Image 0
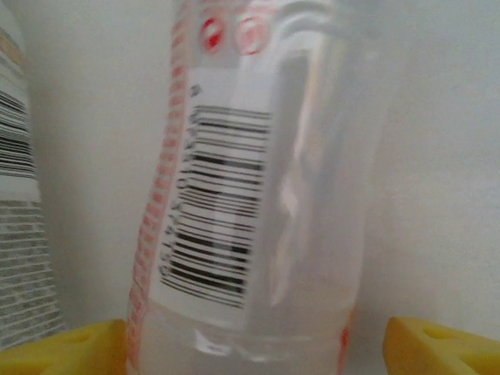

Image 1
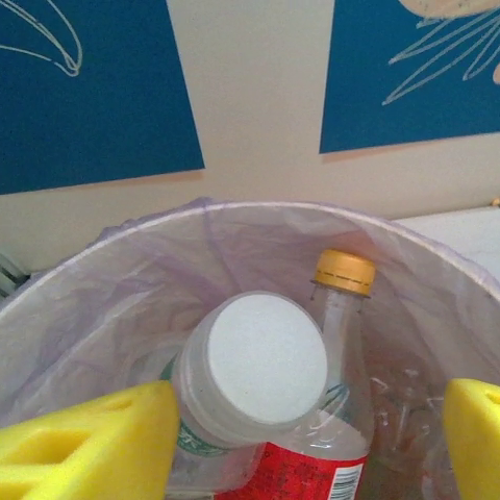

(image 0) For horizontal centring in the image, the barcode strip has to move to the right.
